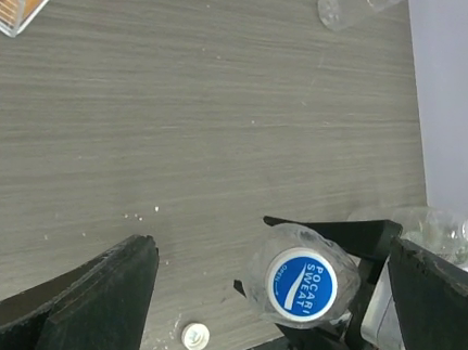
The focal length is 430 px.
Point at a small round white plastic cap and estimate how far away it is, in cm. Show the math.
Location: (197, 335)
Edge pixels: (185, 326), (205, 346)
Size in the image = sqrt((205 - 185)**2 + (346 - 326)**2) = 28 px
Real size ~ 3.4 cm
Depth = focal length * real size / size in the image = 430 * 3.4 / 28 = 52.2 cm
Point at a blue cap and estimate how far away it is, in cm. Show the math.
Location: (300, 276)
Edge pixels: (301, 247), (301, 321)
Size in the image = 321 - 247 = 74 px
Real size ~ 3.0 cm
Depth = focal length * real size / size in the image = 430 * 3.0 / 74 = 17.4 cm
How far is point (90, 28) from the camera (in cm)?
44.1
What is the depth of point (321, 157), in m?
0.63
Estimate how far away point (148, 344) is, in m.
0.46
